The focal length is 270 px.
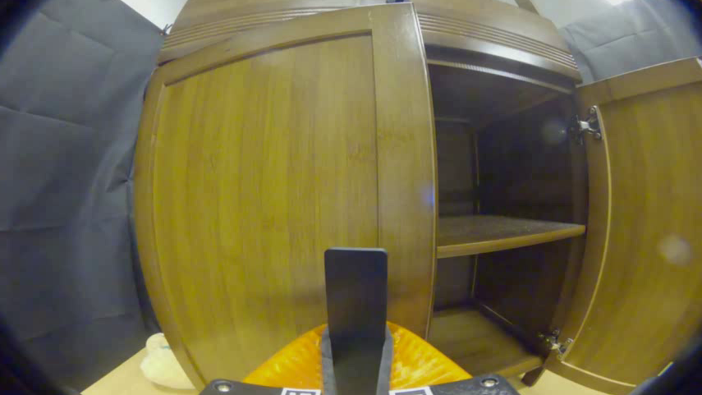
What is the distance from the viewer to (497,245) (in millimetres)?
264

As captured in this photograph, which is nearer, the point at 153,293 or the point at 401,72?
the point at 401,72

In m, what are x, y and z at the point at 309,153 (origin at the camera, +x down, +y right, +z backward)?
(-0.033, -0.027, -0.167)

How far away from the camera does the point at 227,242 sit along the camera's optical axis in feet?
0.600

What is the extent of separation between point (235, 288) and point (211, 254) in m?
0.037

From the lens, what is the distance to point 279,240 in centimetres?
17.3

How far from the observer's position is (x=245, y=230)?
0.179 metres

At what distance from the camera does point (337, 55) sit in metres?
0.159

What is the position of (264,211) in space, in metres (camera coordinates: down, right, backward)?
(0.011, -0.060, -0.175)

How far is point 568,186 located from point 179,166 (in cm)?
51.7

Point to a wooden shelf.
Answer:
(503, 231)

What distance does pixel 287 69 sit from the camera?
0.553ft

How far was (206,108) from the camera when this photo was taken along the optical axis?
0.610ft

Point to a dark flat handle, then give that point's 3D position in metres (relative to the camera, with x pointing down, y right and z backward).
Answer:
(355, 286), at (0.046, 0.002, -0.113)

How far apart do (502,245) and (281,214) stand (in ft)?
0.807

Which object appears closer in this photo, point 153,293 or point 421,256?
point 421,256

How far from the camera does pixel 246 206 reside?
0.178 m

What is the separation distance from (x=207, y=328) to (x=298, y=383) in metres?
0.173
